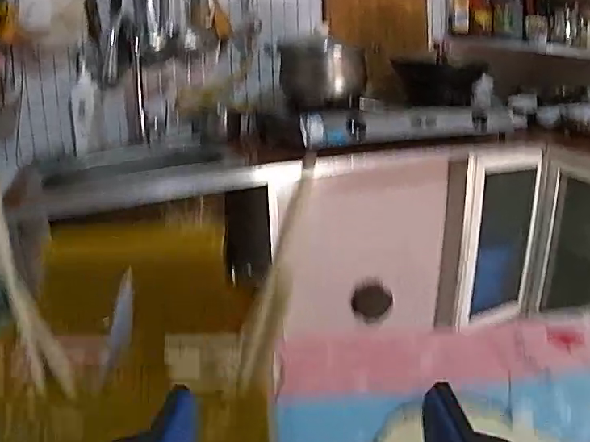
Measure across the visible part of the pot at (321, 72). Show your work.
Physical size ≈ 23.1 cm
Edges: (279, 75), (364, 64)
Size in the image = √((364 − 279)² + (75 − 64)²) = 86 px
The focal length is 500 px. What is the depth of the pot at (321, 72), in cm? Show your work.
Distance = focal length × physical size ÷ size in the image = 500 × 23.1 ÷ 86 = 134.3 cm
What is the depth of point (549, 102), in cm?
179.3
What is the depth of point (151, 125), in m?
1.429
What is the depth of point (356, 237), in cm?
132.8
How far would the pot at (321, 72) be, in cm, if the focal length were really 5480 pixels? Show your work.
Distance = focal length × physical size ÷ size in the image = 5480 × 23.1 ÷ 86 = 1472.0 cm
